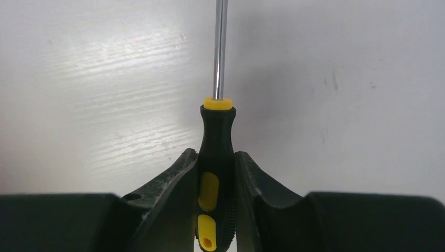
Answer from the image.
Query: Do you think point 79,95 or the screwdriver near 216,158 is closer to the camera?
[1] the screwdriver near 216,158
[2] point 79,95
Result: [1] the screwdriver near 216,158
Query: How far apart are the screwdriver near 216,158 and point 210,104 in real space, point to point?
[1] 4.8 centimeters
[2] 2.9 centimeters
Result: [2] 2.9 centimeters
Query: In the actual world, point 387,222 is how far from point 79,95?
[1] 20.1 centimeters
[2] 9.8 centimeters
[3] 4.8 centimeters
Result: [1] 20.1 centimeters
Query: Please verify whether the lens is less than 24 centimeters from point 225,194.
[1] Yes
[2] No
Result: [1] Yes
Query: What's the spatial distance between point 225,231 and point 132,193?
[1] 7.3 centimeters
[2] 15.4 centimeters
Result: [1] 7.3 centimeters
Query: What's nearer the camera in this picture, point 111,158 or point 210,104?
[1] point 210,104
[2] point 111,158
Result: [1] point 210,104
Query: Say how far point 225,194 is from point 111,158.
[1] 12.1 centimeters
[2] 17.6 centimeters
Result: [1] 12.1 centimeters
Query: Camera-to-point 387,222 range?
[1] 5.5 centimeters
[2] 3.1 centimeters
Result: [2] 3.1 centimeters
